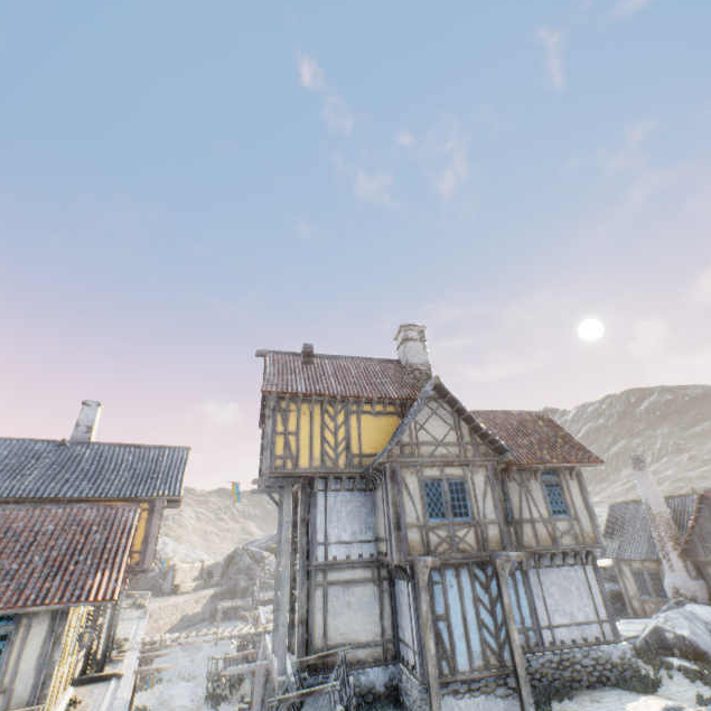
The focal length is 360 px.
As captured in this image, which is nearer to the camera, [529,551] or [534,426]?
[529,551]

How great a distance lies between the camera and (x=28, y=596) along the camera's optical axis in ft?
35.1

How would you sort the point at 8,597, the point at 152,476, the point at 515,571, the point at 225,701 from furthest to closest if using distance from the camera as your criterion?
the point at 225,701, the point at 152,476, the point at 515,571, the point at 8,597

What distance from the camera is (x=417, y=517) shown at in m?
11.8

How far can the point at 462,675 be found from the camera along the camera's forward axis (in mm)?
10134

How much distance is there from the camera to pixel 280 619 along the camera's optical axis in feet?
38.2

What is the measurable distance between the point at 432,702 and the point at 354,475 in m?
6.63

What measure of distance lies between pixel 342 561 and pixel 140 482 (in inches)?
465

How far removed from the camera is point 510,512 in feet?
44.4

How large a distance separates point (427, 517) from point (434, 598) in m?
2.25

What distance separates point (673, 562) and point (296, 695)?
19120 mm

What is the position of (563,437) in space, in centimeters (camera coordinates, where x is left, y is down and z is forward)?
(-952, 384, 1635)

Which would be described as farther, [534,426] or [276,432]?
[534,426]

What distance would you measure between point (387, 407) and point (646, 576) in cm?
1818

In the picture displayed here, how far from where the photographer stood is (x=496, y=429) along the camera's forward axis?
53.6 feet

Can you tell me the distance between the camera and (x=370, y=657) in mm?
11659

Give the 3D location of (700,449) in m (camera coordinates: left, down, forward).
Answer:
(-76.75, 21.46, 79.64)

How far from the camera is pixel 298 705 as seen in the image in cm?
999

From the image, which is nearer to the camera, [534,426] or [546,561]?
[546,561]

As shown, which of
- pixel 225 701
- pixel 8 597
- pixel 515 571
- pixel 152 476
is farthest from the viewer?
pixel 225 701

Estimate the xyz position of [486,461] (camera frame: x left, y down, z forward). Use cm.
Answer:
(-478, 396, 1303)

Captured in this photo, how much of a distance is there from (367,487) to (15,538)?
1222cm

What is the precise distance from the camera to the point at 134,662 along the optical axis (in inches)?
648
